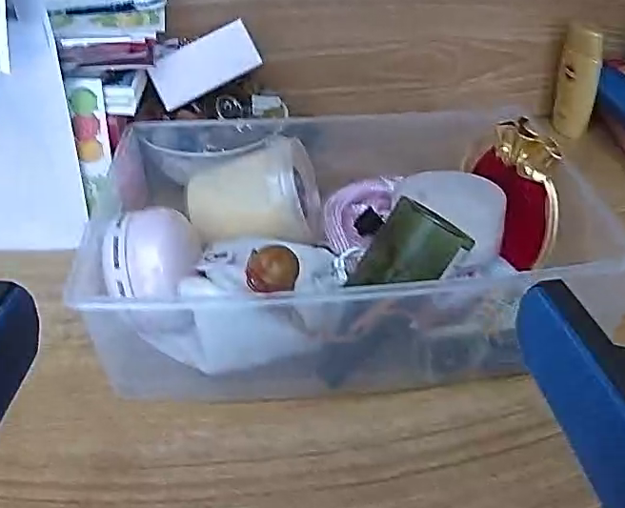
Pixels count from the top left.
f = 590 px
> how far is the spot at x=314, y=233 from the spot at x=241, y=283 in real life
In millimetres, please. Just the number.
92
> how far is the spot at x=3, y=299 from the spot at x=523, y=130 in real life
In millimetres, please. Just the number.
291
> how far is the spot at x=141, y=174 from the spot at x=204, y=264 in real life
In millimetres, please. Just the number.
110
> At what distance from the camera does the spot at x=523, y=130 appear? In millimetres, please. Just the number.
314
